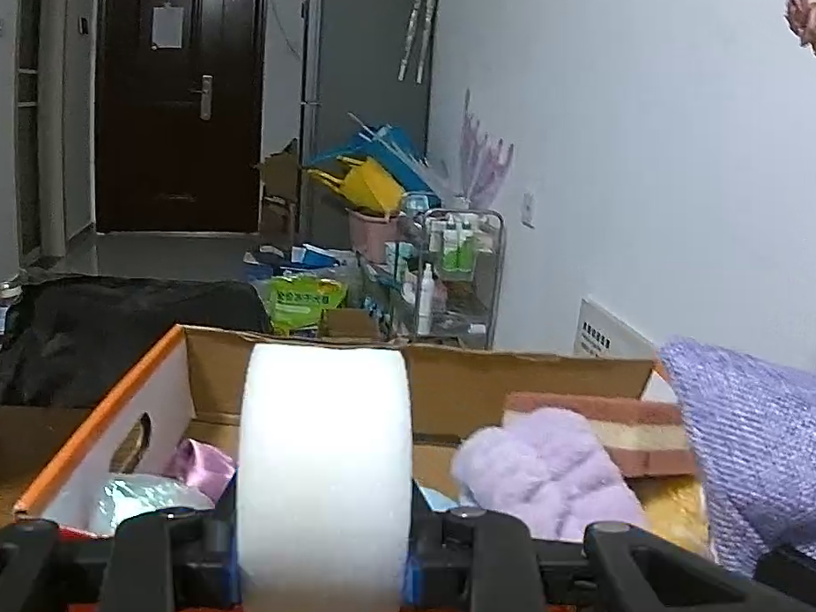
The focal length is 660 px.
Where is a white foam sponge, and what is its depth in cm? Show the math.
Location: (324, 483)
Opposite edges: (236, 480), (411, 485)
Apparent span = sqrt((411 - 236)^2 + (485 - 480)^2) = 175 px
True span: about 2.9 cm
Depth = focal length * true span / apparent span = 660 * 2.9 / 175 = 10.9 cm
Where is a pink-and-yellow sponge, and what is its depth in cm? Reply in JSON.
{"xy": [619, 431], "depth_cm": 26.1}
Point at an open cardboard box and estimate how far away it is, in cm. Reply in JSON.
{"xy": [117, 413], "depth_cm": 31.6}
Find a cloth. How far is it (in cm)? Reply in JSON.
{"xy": [796, 475], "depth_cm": 13.2}
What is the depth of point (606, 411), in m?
0.270
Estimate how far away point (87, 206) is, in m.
4.381
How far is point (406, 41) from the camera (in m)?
2.681
